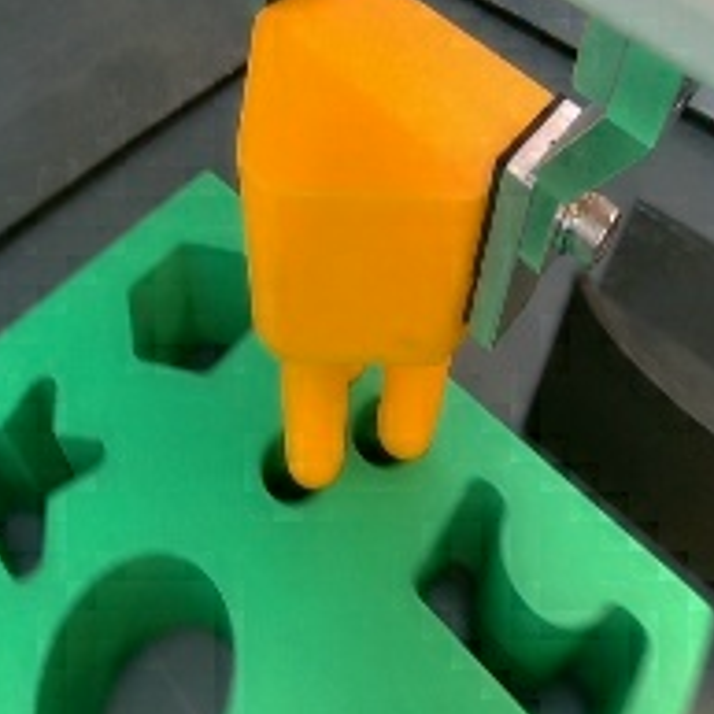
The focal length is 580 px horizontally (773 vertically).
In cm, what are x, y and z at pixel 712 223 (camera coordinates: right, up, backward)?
(20.4, 5.8, -33.0)

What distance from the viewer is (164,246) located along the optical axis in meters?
0.235

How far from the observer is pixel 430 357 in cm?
13.4

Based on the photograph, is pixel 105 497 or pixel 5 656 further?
pixel 105 497

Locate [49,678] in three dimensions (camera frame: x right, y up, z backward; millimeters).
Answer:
(-85, -67, -162)

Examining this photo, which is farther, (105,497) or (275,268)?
(105,497)

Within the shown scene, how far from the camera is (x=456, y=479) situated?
0.191 m

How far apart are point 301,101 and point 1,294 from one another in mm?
235

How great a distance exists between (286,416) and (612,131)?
0.102 meters

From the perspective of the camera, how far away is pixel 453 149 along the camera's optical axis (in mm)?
110

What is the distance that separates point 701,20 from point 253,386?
16.3 cm

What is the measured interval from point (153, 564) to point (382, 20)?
0.135m

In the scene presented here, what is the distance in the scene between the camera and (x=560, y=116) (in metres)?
0.112

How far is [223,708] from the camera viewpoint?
19.7 cm

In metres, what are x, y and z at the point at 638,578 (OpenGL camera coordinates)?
(0.085, -0.050, -0.177)

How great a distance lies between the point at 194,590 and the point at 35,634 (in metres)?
0.045

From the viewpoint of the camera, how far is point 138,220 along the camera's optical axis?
31.1cm

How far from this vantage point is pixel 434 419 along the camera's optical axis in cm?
17.8

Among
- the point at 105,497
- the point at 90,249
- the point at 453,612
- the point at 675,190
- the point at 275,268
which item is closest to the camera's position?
the point at 275,268

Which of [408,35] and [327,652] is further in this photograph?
[327,652]

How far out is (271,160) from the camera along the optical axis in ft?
0.358

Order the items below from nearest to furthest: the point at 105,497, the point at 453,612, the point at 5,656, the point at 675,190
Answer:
the point at 5,656 < the point at 105,497 < the point at 453,612 < the point at 675,190

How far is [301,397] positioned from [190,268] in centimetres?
11.2
